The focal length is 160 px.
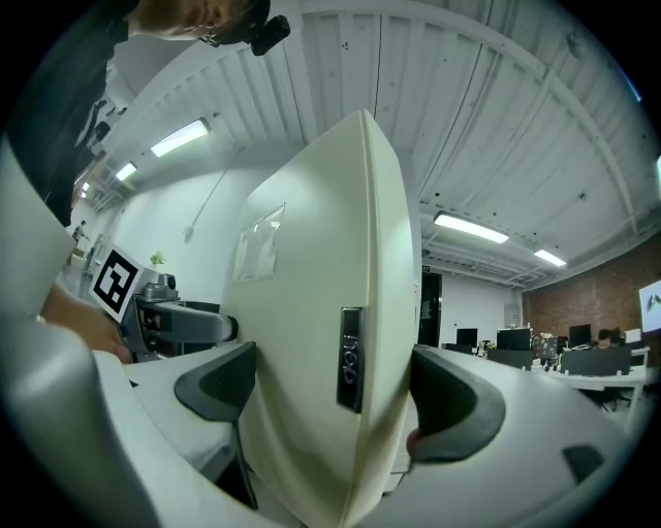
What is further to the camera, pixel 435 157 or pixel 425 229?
pixel 425 229

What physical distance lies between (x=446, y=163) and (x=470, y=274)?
12.581 ft

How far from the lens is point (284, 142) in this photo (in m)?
1.468

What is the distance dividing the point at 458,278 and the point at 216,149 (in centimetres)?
600.2

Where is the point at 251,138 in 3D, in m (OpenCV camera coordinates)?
(-0.922, -1.457, 1.416)

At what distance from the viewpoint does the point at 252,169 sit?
1.357 metres

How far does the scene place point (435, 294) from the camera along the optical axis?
147.40 inches

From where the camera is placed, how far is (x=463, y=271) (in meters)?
3.595

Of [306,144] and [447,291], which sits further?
[447,291]

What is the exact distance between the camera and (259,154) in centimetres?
144.5

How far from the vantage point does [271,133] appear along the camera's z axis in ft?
4.500

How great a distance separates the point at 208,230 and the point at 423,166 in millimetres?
2280

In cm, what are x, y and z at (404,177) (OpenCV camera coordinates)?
(64.9, -75.5, 120.1)

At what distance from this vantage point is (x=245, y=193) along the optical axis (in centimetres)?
124.6

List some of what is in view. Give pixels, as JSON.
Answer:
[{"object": "cream case", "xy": [321, 331]}]

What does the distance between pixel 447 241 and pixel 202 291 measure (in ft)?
12.292

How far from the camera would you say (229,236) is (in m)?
1.099

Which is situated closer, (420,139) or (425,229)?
(420,139)
